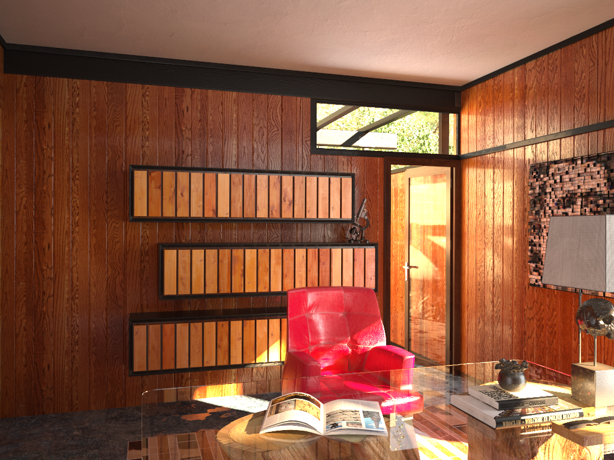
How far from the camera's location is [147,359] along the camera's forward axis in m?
3.66

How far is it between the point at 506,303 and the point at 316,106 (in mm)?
2170

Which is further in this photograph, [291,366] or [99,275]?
[99,275]

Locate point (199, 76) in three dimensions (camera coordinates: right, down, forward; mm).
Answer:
(-814, -1165, 4043)

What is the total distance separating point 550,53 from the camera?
3678mm

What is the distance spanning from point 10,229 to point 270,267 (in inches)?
71.4

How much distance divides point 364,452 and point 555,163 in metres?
2.69

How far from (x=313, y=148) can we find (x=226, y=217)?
99cm

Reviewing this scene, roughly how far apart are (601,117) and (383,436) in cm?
259

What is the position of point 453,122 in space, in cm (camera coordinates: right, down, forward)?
(130, -96, 473)

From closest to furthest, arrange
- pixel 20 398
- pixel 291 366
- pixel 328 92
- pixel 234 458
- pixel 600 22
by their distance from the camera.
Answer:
1. pixel 234 458
2. pixel 291 366
3. pixel 600 22
4. pixel 20 398
5. pixel 328 92

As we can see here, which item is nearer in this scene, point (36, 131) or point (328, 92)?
point (36, 131)

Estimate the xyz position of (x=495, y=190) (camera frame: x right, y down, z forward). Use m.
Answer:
(1.51, -0.31, 4.25)

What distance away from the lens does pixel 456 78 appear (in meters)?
4.46

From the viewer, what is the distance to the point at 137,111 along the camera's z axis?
391cm

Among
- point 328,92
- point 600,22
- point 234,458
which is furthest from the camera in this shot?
point 328,92

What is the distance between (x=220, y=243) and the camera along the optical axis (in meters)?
3.84

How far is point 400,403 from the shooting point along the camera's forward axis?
6.75 ft

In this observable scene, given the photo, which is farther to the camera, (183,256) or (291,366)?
(183,256)

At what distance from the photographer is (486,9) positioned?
10.0 feet

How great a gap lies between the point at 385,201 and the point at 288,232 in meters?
0.88

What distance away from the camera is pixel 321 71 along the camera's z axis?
4.27 metres

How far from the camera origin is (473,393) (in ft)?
6.62
